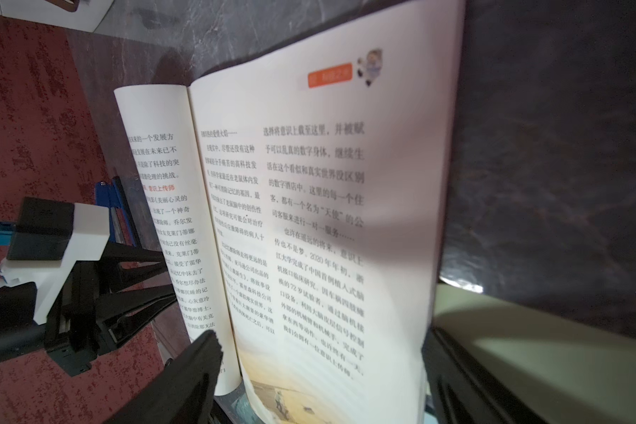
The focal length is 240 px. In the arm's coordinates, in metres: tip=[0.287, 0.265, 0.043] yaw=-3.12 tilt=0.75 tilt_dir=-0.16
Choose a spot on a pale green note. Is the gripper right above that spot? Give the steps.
Pale green note: pixel (535, 348)
Spot straight below the gripper: (360, 305)
Error right in the image ≈ 0.060 m
Error up in the image ≈ 0.015 m (measured parallel to the ground, though from here the point appears below the landing spot)
Image right, in the arm's axes = (cos(yaw), sin(yaw)) = (cos(-3.12), sin(-3.12)) = (-1.000, -0.022)
Image up, in the arm's axes = (-sin(yaw), cos(yaw)) = (0.022, -1.000)
Move = error right · image right + error up · image up = 0.060 · (-1.000, -0.022) + 0.015 · (0.022, -1.000) = (-0.060, -0.016) m
New position = tip + move = (0.287, 0.265) + (-0.060, -0.016) = (0.227, 0.249) m
Length of the move = √((-0.060)² + (-0.016)²) = 0.062 m
Lined up (within 0.02 m)? 0.062 ≥ 0.02, so no
